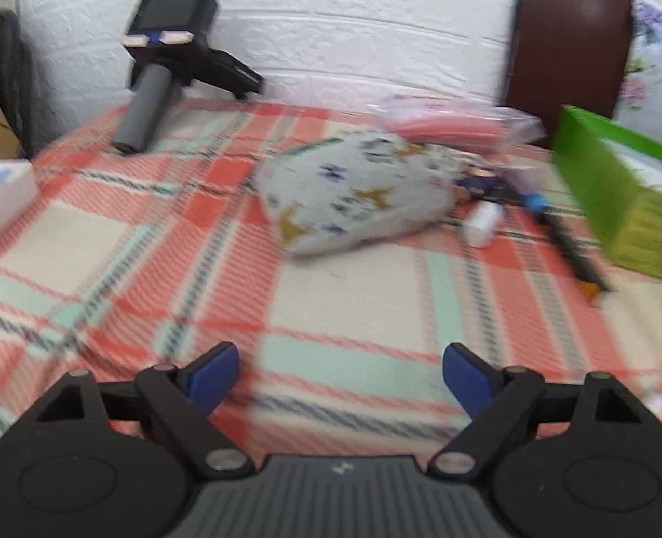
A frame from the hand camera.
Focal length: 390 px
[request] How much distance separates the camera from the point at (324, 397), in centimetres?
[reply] The camera is 15cm from the point at (324, 397).
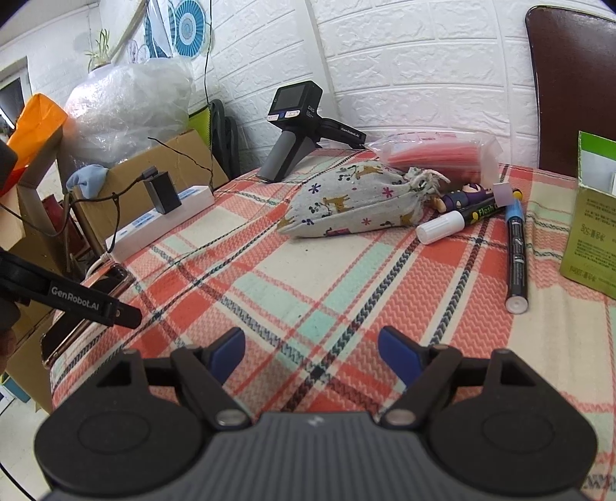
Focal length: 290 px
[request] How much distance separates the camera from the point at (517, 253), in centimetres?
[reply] The camera is 16cm from the point at (517, 253).
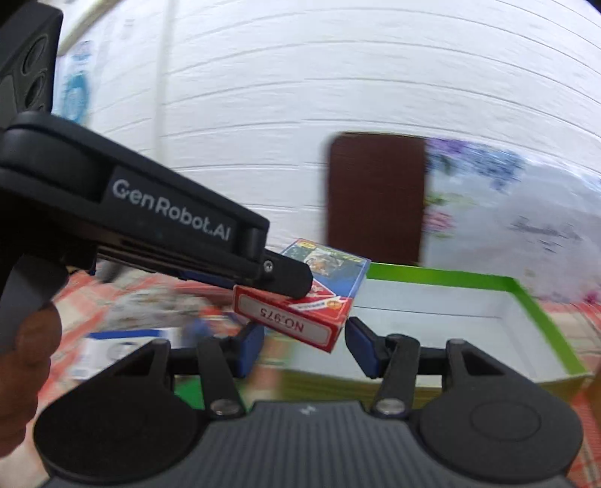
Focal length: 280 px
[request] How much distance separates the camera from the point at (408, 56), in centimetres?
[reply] The camera is 35cm from the point at (408, 56).
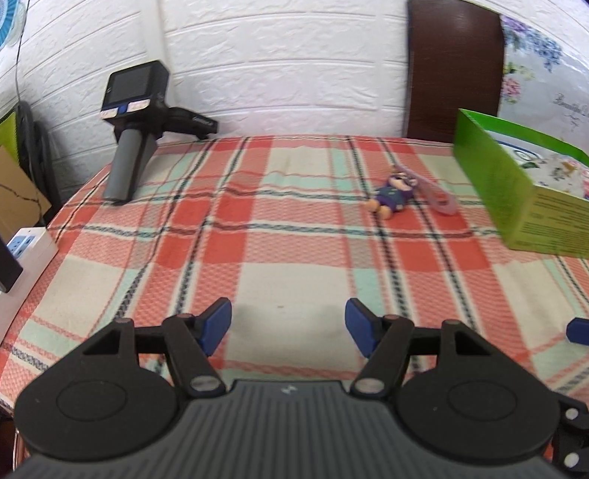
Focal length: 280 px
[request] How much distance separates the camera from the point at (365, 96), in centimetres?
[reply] The camera is 37cm from the point at (365, 96).
